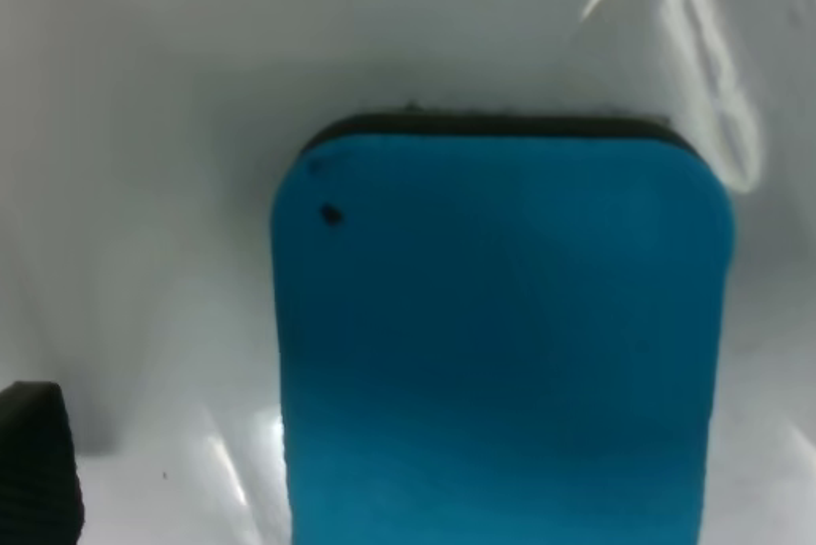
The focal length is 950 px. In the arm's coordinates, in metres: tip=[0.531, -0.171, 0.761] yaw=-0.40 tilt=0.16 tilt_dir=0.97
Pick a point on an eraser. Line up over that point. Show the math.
Eraser: pixel (496, 371)
Where the gripper would land: (489, 477)
Gap right in the picture ≈ 0.000 m
Gap up in the picture ≈ 0.017 m
Picture right, in the arm's axes = (cos(yaw), sin(yaw)) = (cos(-0.40), sin(-0.40)) = (0.921, -0.389)
Picture up, in the arm's axes = (-sin(yaw), cos(yaw)) = (0.389, 0.921)
Move = gap right * picture right + gap up * picture up = 0.000 * (0.921, -0.389) + 0.017 * (0.389, 0.921) = (0.007, 0.016) m
Goal = tip + move = (0.531, -0.171) + (0.007, 0.016) = (0.538, -0.155) m
Length of the move = sqrt(0.007^2 + 0.016^2) = 0.017 m
Already lined up (within 0.02 m)? 0.017 < 0.02, so yes
